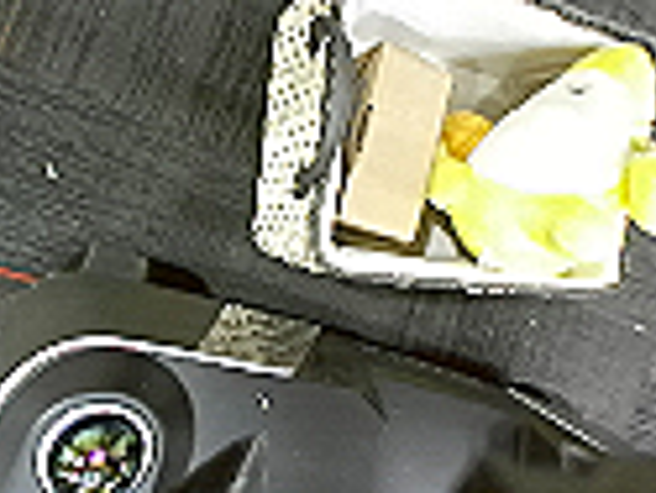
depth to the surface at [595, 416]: 77 centimetres
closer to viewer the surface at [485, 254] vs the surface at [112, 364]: the surface at [112, 364]
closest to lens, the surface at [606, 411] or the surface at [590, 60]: the surface at [590, 60]
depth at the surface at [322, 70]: 40 centimetres
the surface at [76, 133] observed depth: 46 centimetres
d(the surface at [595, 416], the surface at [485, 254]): 50 centimetres
